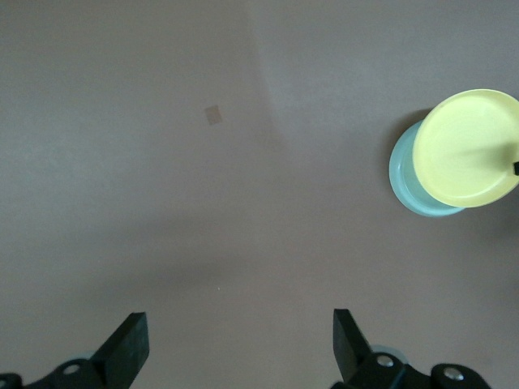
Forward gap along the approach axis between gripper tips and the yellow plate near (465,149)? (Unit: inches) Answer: 12.0 inches
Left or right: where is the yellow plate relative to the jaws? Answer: right
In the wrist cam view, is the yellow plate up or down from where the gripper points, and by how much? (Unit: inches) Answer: 4.2 inches up
